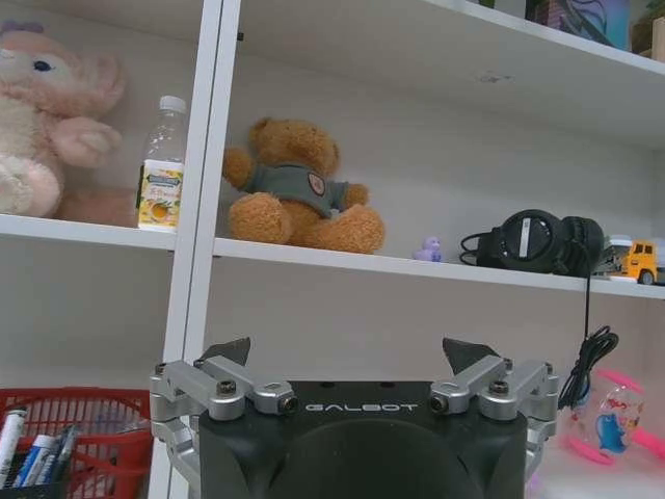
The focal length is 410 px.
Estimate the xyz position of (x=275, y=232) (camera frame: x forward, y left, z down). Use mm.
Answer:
(457, 59, -22)

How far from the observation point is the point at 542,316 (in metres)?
0.832

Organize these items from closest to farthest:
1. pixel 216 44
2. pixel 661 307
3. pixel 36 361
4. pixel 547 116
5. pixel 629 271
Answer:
pixel 216 44
pixel 36 361
pixel 629 271
pixel 547 116
pixel 661 307

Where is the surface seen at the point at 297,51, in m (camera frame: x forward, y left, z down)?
(0.645, 0.049, -0.322)

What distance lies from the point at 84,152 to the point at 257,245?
0.826 ft

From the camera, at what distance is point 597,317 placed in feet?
2.860

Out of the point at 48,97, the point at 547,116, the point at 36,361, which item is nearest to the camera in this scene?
the point at 48,97

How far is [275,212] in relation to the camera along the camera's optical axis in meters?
0.457

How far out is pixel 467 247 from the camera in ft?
2.530

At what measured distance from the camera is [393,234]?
0.741 metres

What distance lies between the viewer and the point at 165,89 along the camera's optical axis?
63.2 cm

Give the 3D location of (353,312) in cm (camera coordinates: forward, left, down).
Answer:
(71.4, -4.5, 10.6)

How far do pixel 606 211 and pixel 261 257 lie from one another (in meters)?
0.823

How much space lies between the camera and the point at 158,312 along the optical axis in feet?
2.043

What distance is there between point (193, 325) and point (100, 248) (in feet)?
0.937

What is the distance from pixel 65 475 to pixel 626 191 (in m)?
1.115

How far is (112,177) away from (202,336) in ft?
1.102

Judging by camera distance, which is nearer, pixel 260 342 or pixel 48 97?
pixel 48 97

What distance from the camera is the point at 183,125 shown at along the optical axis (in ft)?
1.708

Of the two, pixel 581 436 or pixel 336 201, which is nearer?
pixel 336 201

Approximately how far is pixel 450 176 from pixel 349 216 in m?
0.346

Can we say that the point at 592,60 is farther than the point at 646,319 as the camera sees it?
No

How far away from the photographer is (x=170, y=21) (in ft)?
1.942
